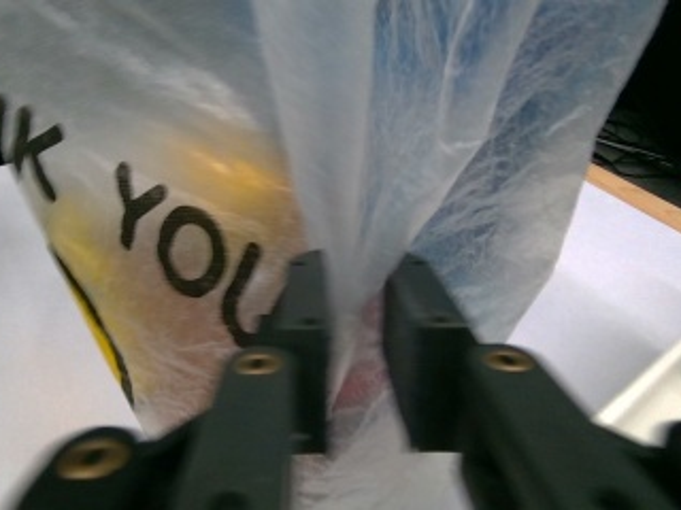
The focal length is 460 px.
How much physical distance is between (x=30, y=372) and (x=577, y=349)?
1.080 feet

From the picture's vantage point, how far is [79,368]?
0.857 feet

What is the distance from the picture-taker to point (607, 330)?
1.011 ft

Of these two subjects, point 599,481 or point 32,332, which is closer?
point 599,481

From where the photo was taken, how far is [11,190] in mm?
366

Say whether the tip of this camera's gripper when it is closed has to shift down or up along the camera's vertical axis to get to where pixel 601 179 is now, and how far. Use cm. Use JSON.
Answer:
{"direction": "up", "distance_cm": 8.0}

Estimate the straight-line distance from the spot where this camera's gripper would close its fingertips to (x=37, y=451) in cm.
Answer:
21.7

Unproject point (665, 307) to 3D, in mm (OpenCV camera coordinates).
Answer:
(221, 36, 325)

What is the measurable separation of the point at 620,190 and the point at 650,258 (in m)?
0.113

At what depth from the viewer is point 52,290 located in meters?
0.299

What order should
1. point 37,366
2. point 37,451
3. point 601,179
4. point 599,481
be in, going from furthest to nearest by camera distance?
point 601,179 > point 37,366 > point 37,451 > point 599,481

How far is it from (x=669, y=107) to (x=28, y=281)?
1.890 metres

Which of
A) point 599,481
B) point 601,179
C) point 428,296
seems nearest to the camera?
point 599,481

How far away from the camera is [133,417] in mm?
244

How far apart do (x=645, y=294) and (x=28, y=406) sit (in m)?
0.398

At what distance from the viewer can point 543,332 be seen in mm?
302

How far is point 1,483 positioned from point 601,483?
269 mm

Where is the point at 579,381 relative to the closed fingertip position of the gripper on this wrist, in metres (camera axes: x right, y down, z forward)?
(0.138, 0.068, 0.167)

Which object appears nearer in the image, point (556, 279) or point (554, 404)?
point (554, 404)

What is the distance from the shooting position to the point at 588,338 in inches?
11.87

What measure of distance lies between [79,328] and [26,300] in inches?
1.84

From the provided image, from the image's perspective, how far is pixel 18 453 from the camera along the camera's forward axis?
22.6cm

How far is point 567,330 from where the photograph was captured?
0.306 meters

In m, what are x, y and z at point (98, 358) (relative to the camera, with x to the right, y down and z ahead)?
(-0.144, 0.062, 0.268)

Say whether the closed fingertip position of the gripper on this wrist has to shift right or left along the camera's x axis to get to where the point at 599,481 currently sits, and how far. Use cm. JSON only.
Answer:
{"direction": "right", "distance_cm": 2.4}

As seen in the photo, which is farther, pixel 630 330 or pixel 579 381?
pixel 630 330

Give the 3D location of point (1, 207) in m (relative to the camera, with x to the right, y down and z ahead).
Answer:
(-0.270, -0.038, 0.351)
